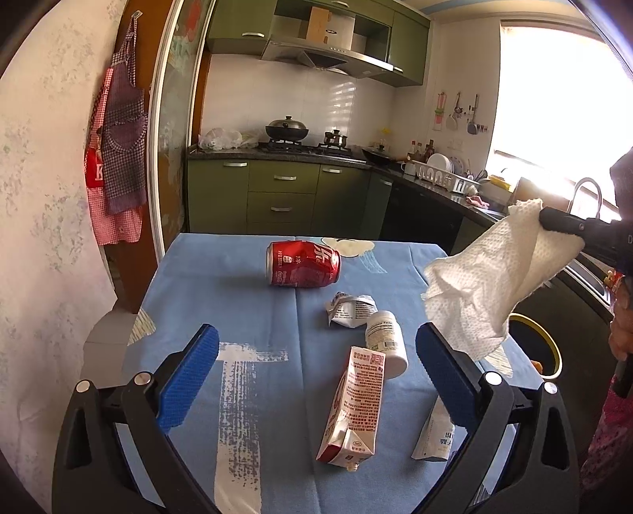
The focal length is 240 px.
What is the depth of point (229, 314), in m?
0.314
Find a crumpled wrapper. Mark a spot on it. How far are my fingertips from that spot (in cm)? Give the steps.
Where the fingertips would meet: pixel (313, 324), depth: about 13.1 cm
Crumpled wrapper: pixel (348, 310), depth: about 32.7 cm
Ahead = object depth - fingertip depth = 32.7 - 13.1 = 19.6 cm
Right of the fingertips: about 4.8 cm
Down from the fingertips: about 3.4 cm
Straight-line distance = sqrt(ahead^2 + right^2 + down^2) = sqrt(19.6^2 + 4.8^2 + 3.4^2) = 20.5 cm
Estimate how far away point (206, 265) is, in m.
0.392
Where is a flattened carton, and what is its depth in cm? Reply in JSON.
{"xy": [354, 407], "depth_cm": 17.5}
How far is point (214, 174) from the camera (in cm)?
135.3
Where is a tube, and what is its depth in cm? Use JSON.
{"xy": [435, 435], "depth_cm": 17.4}
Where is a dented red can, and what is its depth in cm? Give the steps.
Location: (303, 264)
Opposite edges: (266, 264), (341, 264)
Size in the image = 341 - 266 = 75 px
True size: about 11.2 cm
Distance from the camera = focal length * true size / size in the image = 240 * 11.2 / 75 = 35.8 cm
